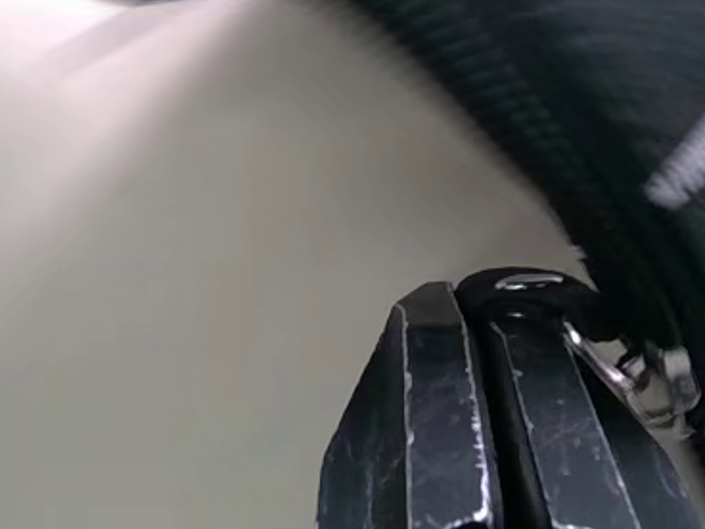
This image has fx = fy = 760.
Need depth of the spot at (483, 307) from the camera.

Its depth is about 0.08 metres.

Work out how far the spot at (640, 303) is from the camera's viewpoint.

That's 0.07 metres.

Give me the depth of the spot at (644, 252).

I'd say 0.07 metres.

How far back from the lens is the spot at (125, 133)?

About 0.18 metres.

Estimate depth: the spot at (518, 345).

The camera is 0.07 metres from the spot at (518, 345).

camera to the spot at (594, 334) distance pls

Somewhere near 0.08 metres.

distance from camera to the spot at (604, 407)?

About 0.07 metres from the camera.

